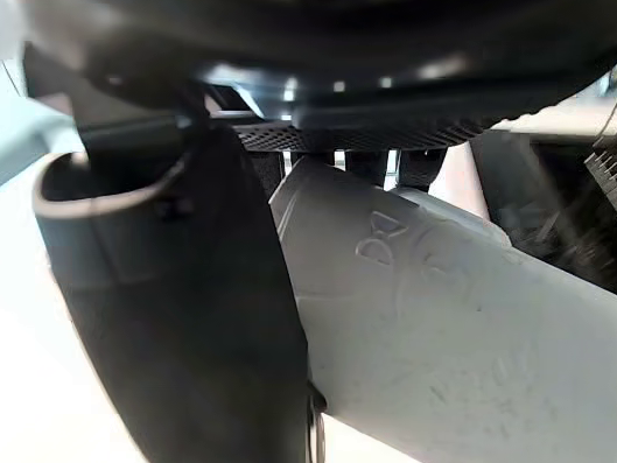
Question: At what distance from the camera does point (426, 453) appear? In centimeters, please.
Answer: 8 cm

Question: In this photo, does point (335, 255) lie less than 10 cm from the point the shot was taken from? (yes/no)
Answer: yes

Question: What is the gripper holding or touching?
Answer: It can't be told clearly from this view

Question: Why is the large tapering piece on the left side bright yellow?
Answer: It isn't yellow; the large tapering piece on the left is dark, close to black.

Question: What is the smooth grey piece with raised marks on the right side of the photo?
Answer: A grey plastic-looking piece, exact identity unclear

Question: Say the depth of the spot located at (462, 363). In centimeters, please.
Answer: 7 cm

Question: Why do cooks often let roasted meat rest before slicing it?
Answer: Resting helps the meat hold on to more of its juices when it is cut.

